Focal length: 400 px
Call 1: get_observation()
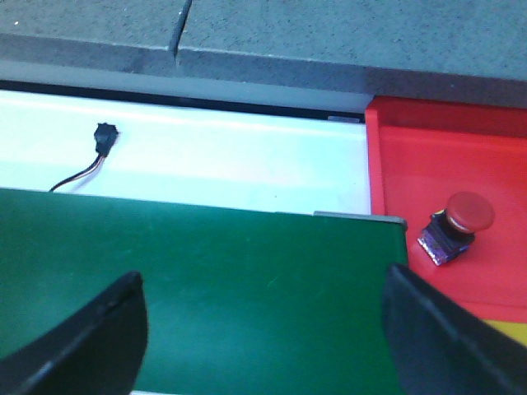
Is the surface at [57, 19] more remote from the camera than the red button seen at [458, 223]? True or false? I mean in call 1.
true
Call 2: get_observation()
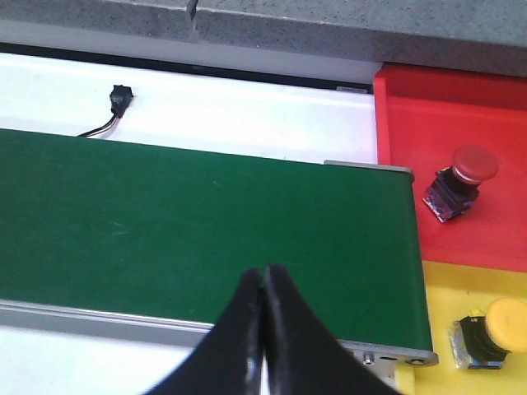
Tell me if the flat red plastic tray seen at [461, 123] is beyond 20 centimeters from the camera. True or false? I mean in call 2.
true
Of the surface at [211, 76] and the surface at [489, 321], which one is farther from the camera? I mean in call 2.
the surface at [211, 76]
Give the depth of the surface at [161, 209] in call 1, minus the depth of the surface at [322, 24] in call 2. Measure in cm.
-8.9 centimeters
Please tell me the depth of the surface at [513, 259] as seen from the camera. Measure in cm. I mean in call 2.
34.1 centimeters
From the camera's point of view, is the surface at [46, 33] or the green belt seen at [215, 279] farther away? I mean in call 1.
the surface at [46, 33]
